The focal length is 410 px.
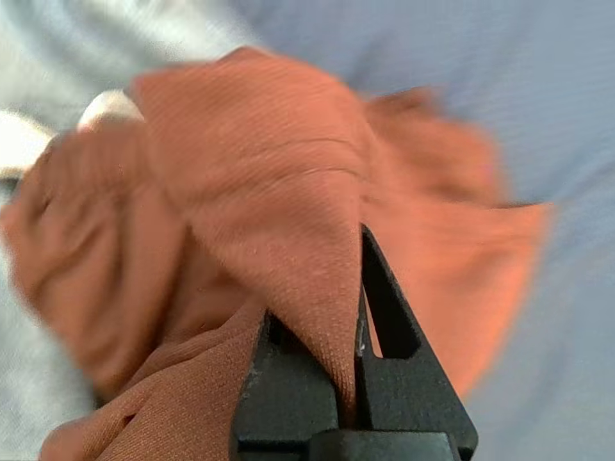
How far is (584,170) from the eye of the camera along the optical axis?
0.286 metres

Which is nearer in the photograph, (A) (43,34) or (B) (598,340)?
(A) (43,34)

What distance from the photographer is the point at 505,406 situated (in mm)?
293

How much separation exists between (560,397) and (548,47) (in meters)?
0.246

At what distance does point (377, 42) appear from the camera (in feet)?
0.864

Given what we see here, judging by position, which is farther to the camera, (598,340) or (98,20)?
(598,340)

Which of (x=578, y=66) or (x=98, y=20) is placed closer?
(x=98, y=20)

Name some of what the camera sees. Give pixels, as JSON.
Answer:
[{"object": "rust garment", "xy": [261, 192]}]

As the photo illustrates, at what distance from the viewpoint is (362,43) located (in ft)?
0.858

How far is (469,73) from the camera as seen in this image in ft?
0.905

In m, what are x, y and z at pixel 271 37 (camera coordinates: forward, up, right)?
(0.250, 0.118, -0.022)

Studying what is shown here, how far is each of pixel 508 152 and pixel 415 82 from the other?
77 millimetres

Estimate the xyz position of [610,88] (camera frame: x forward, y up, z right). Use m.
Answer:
(0.295, 0.099, 0.211)

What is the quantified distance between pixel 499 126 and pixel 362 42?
10.6cm

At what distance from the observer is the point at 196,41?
0.723 ft

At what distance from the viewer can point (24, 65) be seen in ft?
0.658

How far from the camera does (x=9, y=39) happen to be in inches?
7.73

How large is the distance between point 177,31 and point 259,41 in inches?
2.04
